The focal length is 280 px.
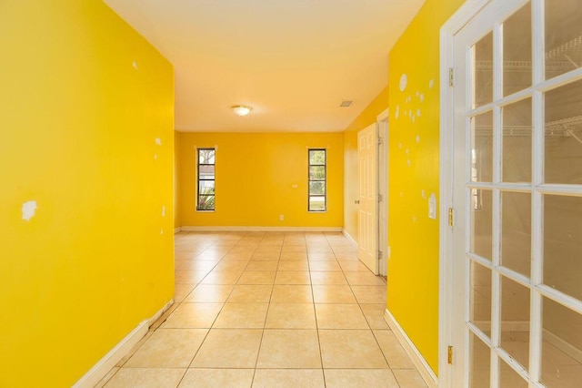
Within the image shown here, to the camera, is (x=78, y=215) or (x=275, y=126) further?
(x=275, y=126)

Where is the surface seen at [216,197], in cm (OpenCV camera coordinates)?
(-199, 9, 743)

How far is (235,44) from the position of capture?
8.13 ft

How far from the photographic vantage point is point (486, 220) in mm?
1340

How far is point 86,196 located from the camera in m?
1.79

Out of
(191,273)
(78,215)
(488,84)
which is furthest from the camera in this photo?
(191,273)

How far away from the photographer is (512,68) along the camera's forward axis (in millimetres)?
1157

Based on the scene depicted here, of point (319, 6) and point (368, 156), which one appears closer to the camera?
point (319, 6)

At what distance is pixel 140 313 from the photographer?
7.83 ft

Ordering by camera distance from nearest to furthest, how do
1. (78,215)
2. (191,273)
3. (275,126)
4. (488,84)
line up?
(488,84) → (78,215) → (191,273) → (275,126)

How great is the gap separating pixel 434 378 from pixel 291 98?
12.1 ft

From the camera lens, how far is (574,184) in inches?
35.5

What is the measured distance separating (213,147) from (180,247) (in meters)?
2.88

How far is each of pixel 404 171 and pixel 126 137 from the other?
88.9 inches

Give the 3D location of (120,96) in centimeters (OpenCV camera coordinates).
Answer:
(-129, -74, 210)

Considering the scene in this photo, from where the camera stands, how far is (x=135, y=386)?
5.97 feet

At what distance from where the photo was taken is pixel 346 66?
2.96 metres

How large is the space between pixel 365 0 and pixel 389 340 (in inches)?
103

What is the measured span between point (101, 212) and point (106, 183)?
0.21m

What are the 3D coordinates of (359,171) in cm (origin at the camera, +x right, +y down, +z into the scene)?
(120, -39, 486)

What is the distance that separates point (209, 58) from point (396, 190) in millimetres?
2224

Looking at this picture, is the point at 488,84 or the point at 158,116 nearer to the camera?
the point at 488,84

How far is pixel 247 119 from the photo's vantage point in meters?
5.81
